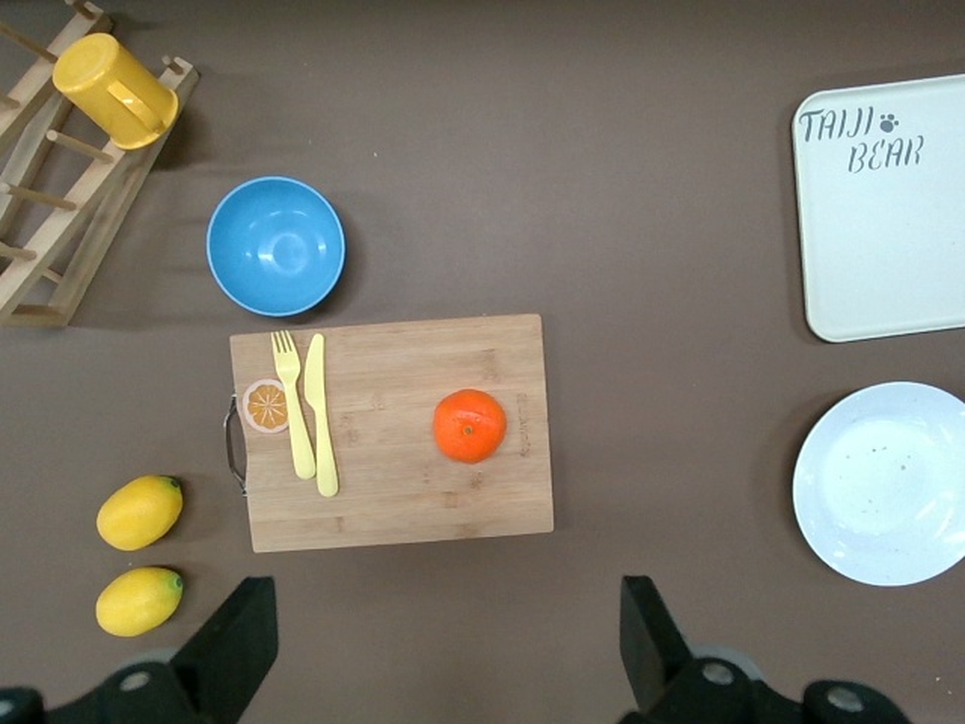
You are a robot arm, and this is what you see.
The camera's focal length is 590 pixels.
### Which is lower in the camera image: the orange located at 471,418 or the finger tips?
The finger tips.

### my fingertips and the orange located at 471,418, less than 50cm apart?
Yes.

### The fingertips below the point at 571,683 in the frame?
No.

